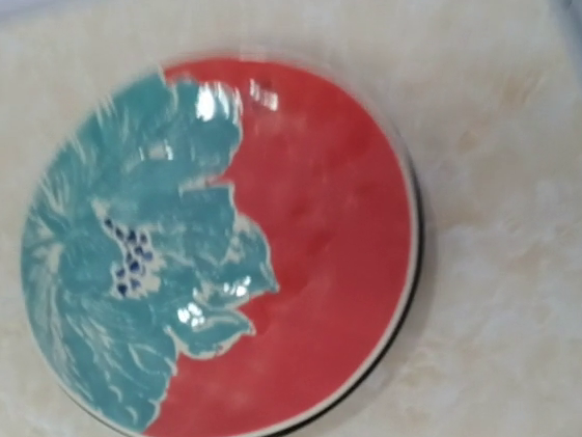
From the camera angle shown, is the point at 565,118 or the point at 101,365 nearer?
the point at 101,365

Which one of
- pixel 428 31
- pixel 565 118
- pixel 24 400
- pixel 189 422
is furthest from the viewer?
pixel 428 31

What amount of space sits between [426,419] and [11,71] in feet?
1.25

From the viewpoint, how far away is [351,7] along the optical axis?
356 mm

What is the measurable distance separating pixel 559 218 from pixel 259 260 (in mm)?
170

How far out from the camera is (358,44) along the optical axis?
0.34m

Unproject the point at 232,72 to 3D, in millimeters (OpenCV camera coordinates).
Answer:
(-34, -86, 304)

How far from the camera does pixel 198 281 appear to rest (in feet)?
0.89

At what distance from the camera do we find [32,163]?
34.1 cm

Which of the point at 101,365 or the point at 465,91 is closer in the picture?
the point at 101,365

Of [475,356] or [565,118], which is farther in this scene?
[565,118]

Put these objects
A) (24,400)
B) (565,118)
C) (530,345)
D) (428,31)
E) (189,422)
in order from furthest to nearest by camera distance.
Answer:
1. (428,31)
2. (565,118)
3. (24,400)
4. (530,345)
5. (189,422)

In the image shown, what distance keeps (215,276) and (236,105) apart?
101mm

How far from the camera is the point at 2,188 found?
1.107 ft

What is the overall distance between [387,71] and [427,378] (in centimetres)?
19.1

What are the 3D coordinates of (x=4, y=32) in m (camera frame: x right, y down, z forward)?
(-0.239, -0.155, 0.398)

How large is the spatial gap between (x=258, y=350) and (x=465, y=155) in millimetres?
164

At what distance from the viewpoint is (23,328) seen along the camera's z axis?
0.973 ft

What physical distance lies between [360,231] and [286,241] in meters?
0.04

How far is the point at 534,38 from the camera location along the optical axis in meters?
0.33

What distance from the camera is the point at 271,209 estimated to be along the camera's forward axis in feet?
0.93

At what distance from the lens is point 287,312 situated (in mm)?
258

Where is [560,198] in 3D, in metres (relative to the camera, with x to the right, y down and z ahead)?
(0.156, -0.011, 0.285)
